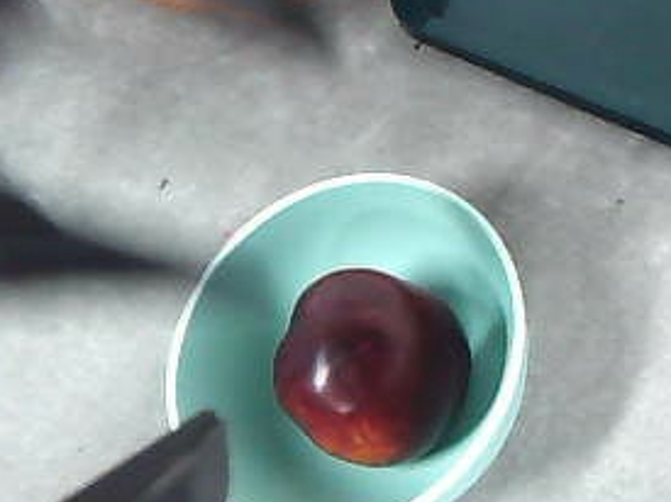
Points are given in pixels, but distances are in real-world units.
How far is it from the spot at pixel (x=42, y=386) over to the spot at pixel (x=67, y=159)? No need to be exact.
0.11 m.

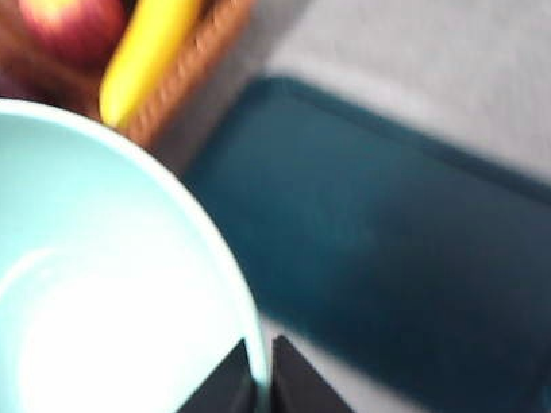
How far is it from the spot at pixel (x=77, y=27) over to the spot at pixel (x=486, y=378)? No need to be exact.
0.34 m.

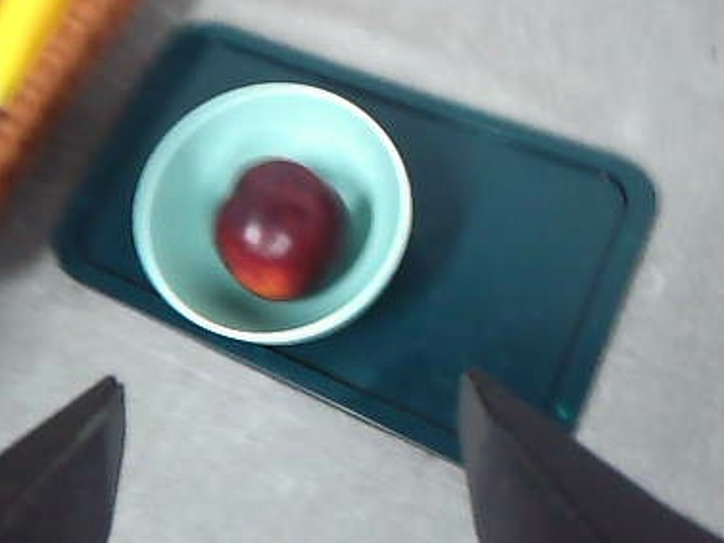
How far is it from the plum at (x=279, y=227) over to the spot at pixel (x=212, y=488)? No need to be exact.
0.12 m.

